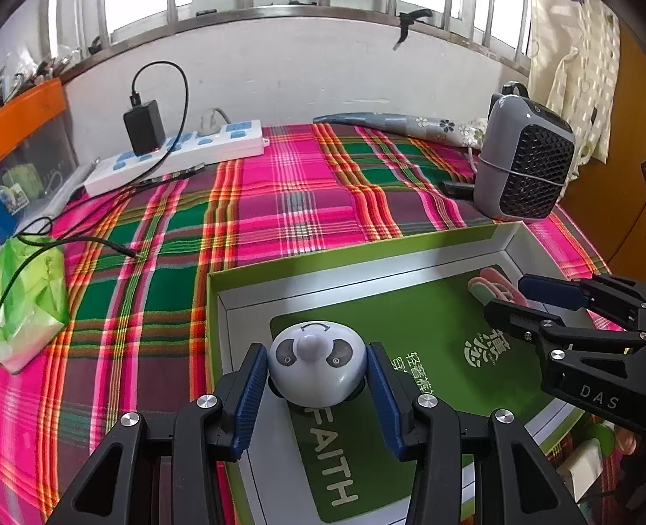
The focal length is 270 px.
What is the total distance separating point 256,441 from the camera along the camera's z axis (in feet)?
0.34

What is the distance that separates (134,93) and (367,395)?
39.6 centimetres

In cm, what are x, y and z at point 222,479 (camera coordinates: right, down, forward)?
(-4.7, 10.2, 8.9)

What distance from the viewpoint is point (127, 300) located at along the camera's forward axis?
0.506ft

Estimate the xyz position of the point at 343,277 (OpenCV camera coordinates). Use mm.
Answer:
(13, 9, 161)

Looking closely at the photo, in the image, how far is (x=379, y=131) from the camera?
1.234 feet

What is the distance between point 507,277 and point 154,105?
1.385 ft

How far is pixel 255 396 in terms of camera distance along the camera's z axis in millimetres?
87

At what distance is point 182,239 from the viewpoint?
196 millimetres

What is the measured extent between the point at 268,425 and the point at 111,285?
0.531 ft

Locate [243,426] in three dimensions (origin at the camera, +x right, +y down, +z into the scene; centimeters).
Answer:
(-2.4, 5.0, 6.9)

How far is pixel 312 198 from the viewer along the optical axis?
0.23 meters

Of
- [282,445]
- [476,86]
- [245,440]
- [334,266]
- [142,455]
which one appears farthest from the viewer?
[476,86]

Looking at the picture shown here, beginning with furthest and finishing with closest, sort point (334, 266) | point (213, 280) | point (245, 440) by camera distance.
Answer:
point (334, 266)
point (213, 280)
point (245, 440)

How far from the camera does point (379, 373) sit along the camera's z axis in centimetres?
9.2

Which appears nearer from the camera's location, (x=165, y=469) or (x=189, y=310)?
(x=165, y=469)

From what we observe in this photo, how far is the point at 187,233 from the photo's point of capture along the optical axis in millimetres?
200

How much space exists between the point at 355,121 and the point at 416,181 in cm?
16.9

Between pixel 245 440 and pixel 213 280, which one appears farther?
pixel 213 280

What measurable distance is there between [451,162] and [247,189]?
270mm

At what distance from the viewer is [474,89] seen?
1.599 feet

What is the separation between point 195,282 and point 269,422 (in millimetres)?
105

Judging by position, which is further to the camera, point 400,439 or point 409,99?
point 409,99
